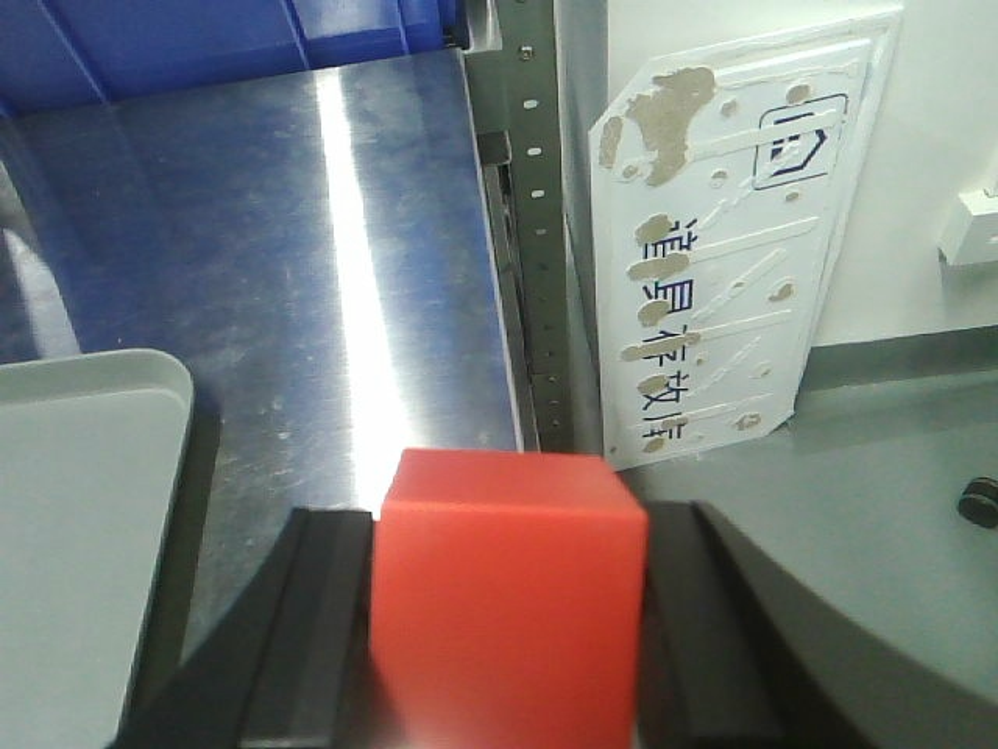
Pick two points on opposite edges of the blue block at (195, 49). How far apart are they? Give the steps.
Actual size ≈ 13.4 cm
Edge pixels: (80, 49), (300, 49)
Size in pixels = 300 − 80 = 220 px
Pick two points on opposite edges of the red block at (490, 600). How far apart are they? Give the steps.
Actual size ≈ 3.1 cm
Edge pixels: (373, 596), (640, 607)
Size in pixels = √((640 − 373)² + (607 − 596)²) = 267 px
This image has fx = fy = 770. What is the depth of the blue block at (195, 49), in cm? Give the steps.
Distance = focal length × actual size / size in pixels = 770 × 13.4 / 220 = 46.9 cm
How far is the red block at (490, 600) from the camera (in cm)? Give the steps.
Distance = focal length × actual size / size in pixels = 770 × 3.1 / 267 = 8.9 cm
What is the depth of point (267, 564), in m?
0.10
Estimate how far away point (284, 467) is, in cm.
31.2
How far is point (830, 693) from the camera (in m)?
0.07
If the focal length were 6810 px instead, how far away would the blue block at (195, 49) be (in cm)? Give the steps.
Distance = focal length × actual size / size in pixels = 6810 × 13.4 / 220 = 414.8 cm
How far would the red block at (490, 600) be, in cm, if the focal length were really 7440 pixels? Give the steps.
Distance = focal length × actual size / size in pixels = 7440 × 3.1 / 267 = 86.4 cm
